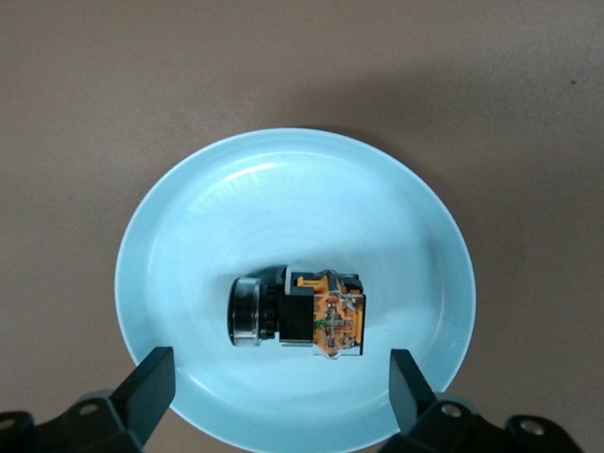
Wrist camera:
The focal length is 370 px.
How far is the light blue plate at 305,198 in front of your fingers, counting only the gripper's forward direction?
2.5cm.
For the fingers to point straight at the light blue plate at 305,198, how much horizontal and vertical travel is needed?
Right: 1.0cm, up: 7.6cm.
